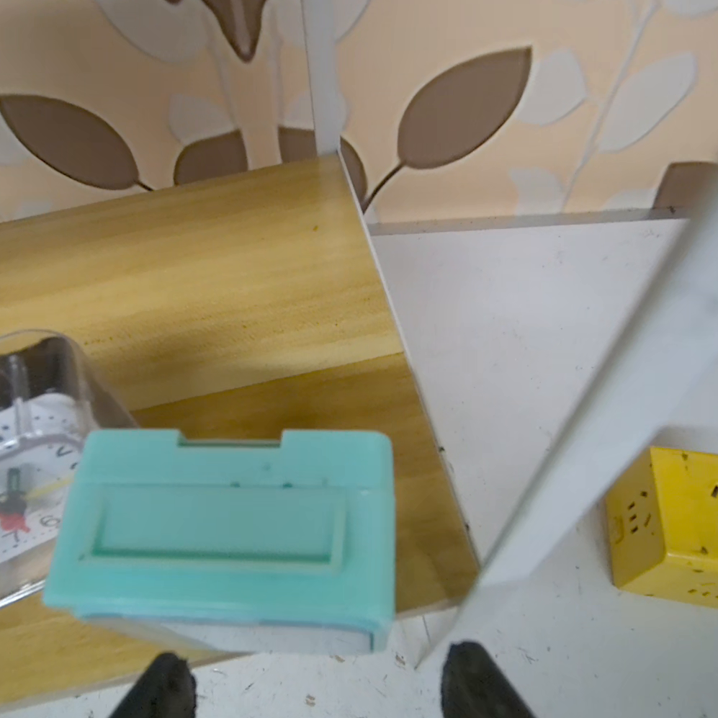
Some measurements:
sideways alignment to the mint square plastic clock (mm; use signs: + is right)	-16
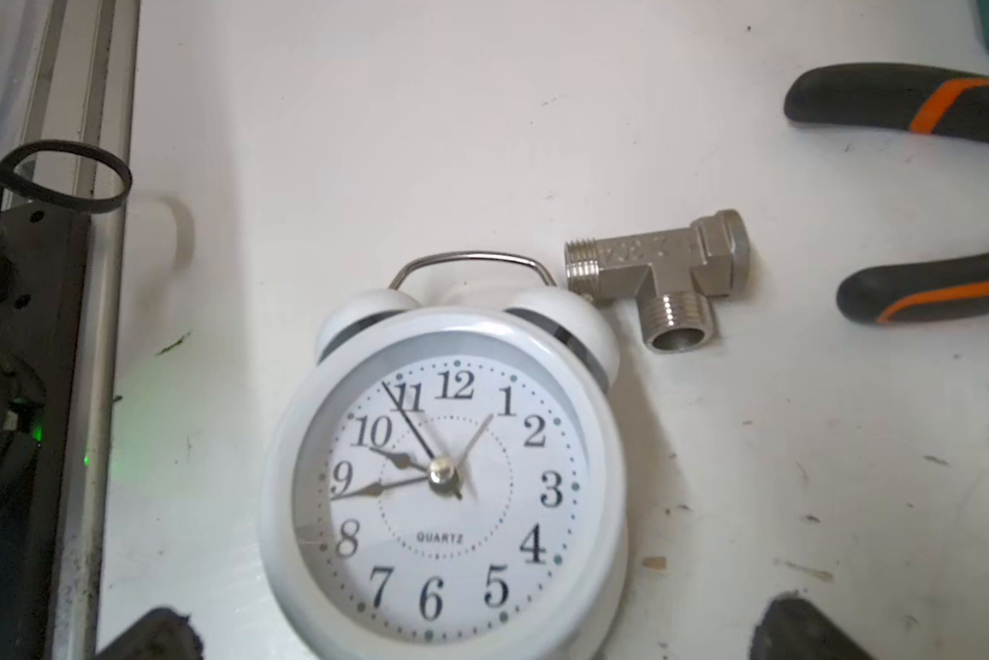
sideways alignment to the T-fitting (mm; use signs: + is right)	55
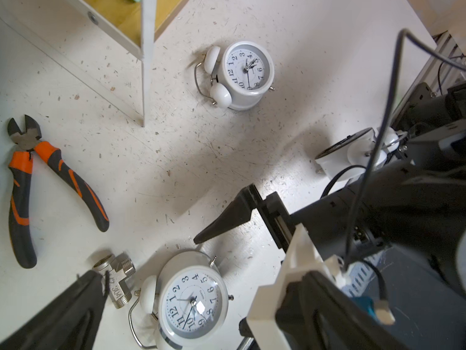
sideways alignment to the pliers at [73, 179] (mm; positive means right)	-149
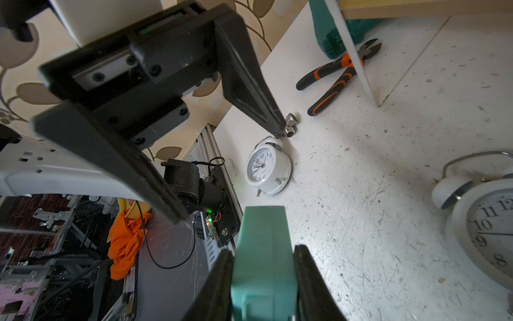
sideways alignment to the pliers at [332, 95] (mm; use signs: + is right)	122
